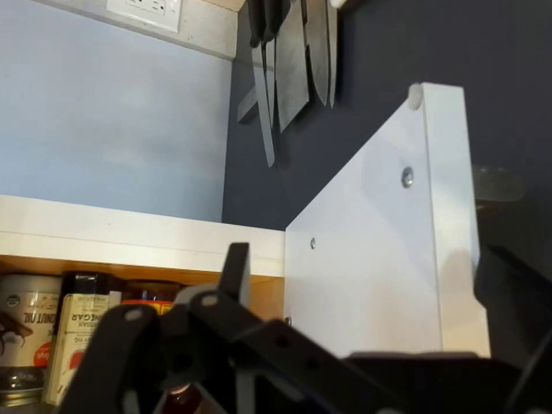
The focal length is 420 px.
The additional distance from the camera to the surface at (87, 233), beyond the surface at (414, 357), is 28 centimeters.
Out of the door located at (368, 247) and the surface at (433, 357), the one further from the camera is the door located at (368, 247).
The distance from the camera to the surface at (92, 225) is 37 centimeters.
